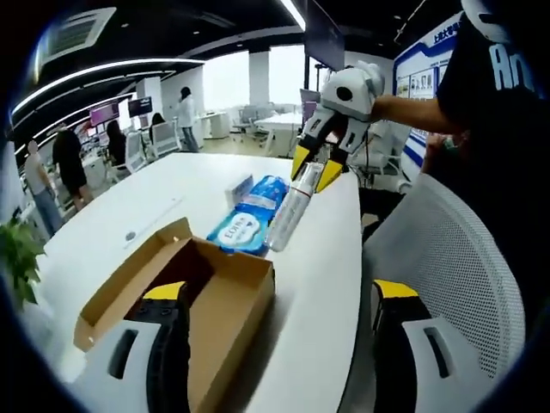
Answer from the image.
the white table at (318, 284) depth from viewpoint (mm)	314
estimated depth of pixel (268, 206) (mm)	466
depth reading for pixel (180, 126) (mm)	3022
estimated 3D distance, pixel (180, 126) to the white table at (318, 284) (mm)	3857
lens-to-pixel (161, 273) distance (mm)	220
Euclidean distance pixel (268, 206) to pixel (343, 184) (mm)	338
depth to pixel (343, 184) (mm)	658
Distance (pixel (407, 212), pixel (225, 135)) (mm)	5087
